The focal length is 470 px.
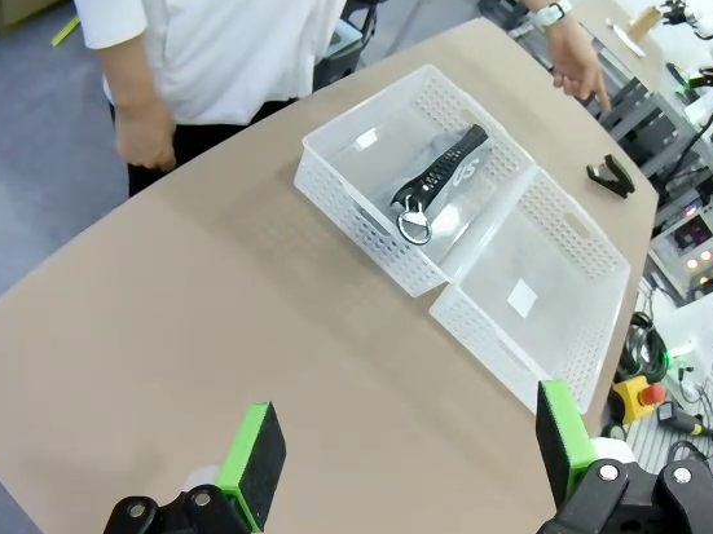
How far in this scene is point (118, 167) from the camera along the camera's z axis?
141.9 centimetres

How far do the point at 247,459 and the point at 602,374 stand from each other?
632 millimetres

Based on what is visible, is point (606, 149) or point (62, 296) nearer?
point (62, 296)

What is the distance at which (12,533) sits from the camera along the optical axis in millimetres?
841

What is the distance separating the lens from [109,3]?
0.375 metres

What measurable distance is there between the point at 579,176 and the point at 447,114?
332 millimetres

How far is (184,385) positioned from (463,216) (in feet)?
1.365

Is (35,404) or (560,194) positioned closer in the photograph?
(35,404)

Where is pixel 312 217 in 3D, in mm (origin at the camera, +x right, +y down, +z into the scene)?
(-49, -55, 521)

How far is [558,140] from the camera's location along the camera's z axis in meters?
0.838

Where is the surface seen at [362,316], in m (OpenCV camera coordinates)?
(0.007, 0.052, 0.491)

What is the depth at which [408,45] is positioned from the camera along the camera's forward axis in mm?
2461

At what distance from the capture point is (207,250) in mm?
452

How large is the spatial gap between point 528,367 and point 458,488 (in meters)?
0.146

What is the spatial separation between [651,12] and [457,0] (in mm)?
1559

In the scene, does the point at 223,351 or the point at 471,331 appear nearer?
the point at 223,351

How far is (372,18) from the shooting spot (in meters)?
1.782

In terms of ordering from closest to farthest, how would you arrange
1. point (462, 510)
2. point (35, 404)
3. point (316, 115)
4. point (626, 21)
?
point (35, 404), point (462, 510), point (316, 115), point (626, 21)

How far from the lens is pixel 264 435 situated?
5.08 inches

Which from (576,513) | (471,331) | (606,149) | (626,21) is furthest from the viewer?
(626,21)

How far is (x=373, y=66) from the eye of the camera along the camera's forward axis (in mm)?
697

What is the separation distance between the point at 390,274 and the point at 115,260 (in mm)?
293

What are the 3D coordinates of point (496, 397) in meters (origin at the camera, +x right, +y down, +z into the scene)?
(0.162, 0.151, 0.513)
